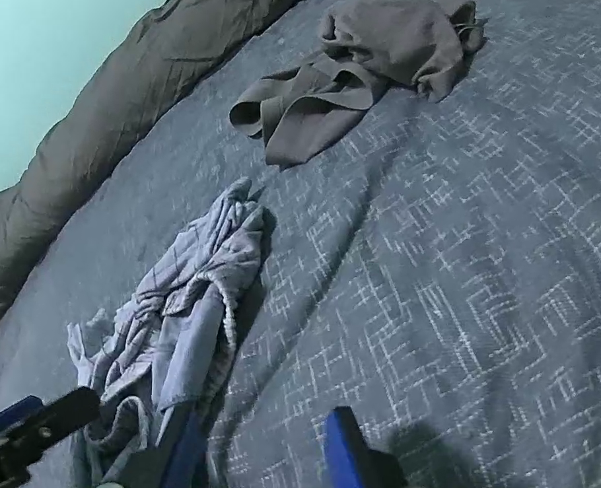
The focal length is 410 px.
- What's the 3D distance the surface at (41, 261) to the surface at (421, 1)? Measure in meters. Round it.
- About 0.97 m.
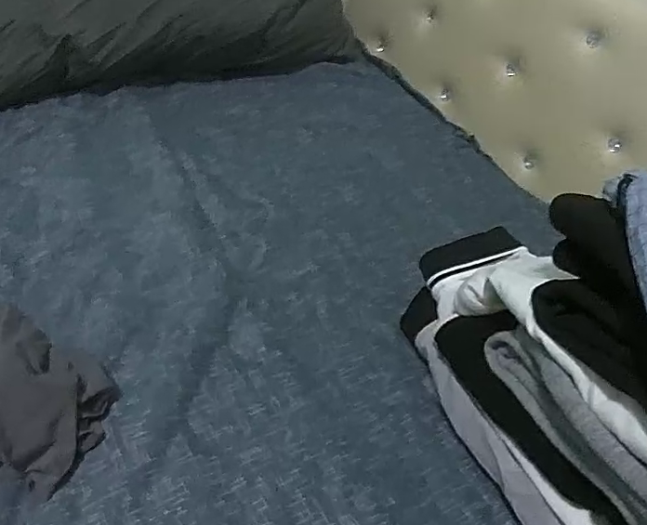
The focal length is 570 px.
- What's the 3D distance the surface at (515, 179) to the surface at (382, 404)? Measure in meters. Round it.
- About 0.44 m.
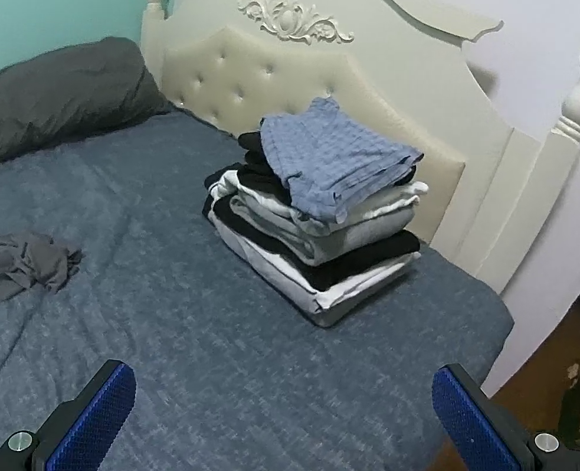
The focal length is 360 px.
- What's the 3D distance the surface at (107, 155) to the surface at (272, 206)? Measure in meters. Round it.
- About 0.64 m.
